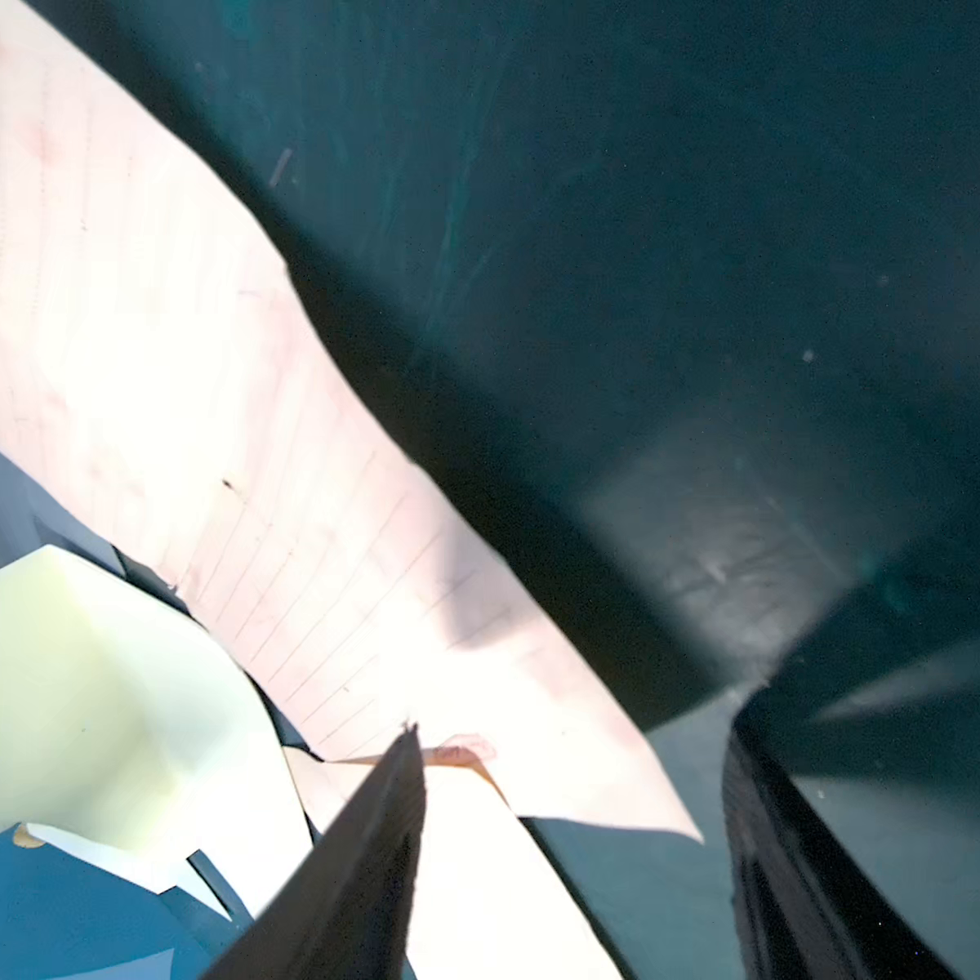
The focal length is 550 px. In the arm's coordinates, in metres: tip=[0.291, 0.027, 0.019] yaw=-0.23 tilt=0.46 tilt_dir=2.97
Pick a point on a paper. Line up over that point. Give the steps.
Paper: at (64, 283)
Where the gripper would land: (598, 707)
Gap right in the picture ≈ -0.123 m
Gap up in the picture ≈ 0.065 m
Picture right, in the arm's axes = (cos(yaw), sin(yaw)) = (cos(-0.23), sin(-0.23)) = (0.974, -0.228)
Picture up, in the arm's axes = (-sin(yaw), cos(yaw)) = (0.228, 0.974)
Move = gap right · picture right + gap up · picture up = -0.123 · (0.974, -0.228) + 0.065 · (0.228, 0.974) = (-0.105, 0.091) m
Target = tip + move = (0.291, 0.027) + (-0.105, 0.091) = (0.186, 0.118) m
Distance to move = √((-0.105)² + 0.091²) = 0.139 m
Lined up before the move (within 0.02 m)? 0.139 ≥ 0.02, so no
